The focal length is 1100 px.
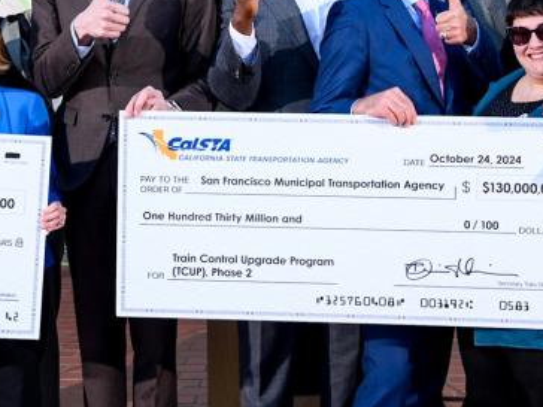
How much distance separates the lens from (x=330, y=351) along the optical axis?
11.7ft

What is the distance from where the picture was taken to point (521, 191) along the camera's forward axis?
321cm

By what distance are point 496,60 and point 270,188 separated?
92cm

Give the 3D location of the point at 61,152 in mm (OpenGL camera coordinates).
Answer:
(-678, 166, -3566)

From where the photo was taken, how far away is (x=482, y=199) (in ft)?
10.6

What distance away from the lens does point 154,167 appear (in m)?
3.33

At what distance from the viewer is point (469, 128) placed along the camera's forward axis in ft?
10.5

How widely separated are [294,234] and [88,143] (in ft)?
2.42

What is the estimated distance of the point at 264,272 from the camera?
334 centimetres

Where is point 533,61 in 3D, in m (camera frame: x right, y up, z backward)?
(0.75, 0.41, -3.13)

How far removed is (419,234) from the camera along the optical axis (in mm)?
3278

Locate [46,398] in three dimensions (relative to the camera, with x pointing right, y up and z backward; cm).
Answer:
(-77, -67, -382)

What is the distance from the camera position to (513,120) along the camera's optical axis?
315 centimetres

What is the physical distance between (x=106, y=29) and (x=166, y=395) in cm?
124

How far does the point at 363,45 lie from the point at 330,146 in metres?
0.34

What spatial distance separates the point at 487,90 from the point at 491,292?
2.36 feet

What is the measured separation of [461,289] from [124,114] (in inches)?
44.7

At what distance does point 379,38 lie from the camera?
334 cm
